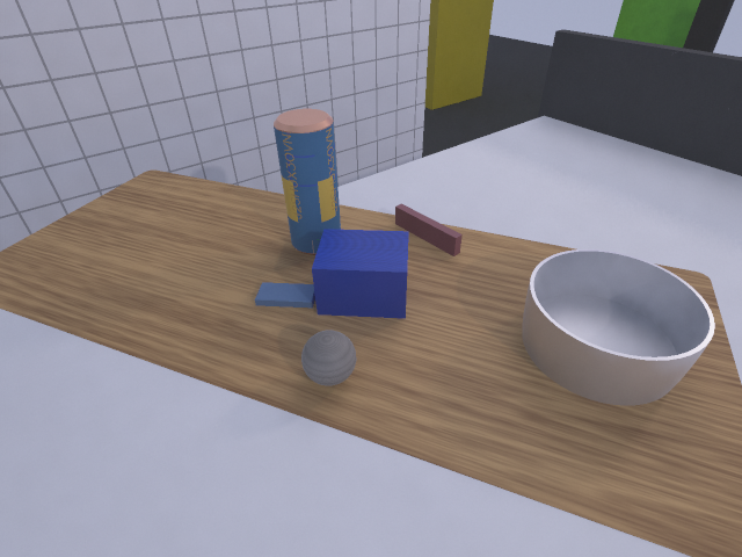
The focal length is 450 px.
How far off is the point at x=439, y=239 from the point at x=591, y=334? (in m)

0.170 m

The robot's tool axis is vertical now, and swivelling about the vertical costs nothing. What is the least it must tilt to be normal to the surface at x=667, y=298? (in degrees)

87°

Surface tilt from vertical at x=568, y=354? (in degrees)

2°

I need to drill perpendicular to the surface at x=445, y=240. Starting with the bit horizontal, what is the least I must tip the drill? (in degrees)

1°

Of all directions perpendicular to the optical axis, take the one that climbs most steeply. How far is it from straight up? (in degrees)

38°

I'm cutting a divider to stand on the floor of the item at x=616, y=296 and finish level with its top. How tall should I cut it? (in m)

0.045 m

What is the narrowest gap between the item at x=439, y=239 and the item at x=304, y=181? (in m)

0.066 m

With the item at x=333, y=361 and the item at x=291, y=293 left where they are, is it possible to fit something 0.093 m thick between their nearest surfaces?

No

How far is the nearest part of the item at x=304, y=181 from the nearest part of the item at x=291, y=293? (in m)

0.053 m

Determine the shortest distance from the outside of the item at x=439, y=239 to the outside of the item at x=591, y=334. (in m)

0.096 m

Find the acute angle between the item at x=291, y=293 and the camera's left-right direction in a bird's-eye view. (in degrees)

5°

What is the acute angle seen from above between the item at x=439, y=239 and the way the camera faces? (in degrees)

40°

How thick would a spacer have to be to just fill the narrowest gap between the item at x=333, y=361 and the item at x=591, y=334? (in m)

0.132 m

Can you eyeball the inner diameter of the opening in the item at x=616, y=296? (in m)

0.116 m

